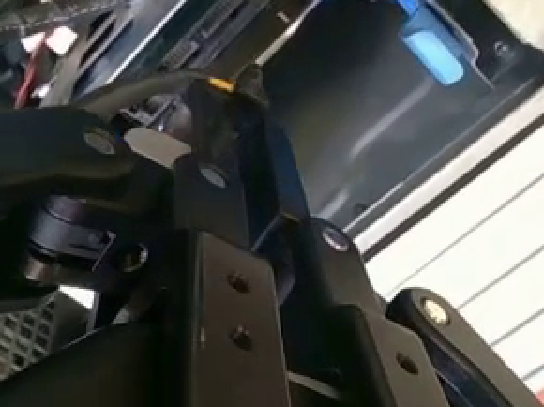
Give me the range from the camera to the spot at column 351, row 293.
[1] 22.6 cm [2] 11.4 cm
[2]
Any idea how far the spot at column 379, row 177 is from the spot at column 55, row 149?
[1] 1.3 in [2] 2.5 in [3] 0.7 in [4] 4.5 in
[4]
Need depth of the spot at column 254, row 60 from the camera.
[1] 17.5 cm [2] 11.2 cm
[1]
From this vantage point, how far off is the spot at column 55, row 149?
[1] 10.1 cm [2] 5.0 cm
[1]
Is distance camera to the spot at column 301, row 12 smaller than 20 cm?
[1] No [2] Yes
[2]
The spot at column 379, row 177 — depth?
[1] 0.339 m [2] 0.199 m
[2]
